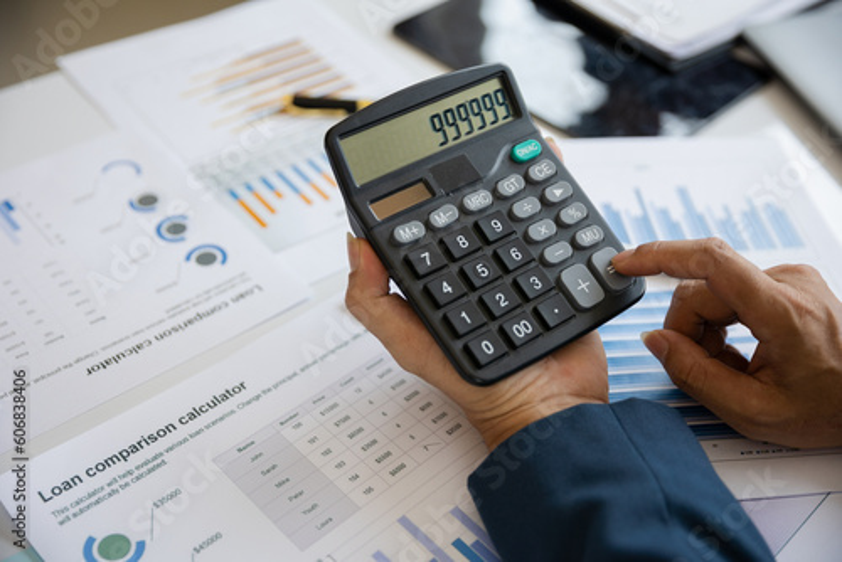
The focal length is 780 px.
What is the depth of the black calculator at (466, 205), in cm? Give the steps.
Edge pixels: (391, 93), (557, 350)
True size ≈ 18.8 cm
Size in the image = √((557 - 391)² + (350 - 93)²) = 306 px
Depth = focal length · true size / size in the image = 780 · 18.8 / 306 = 47.9 cm
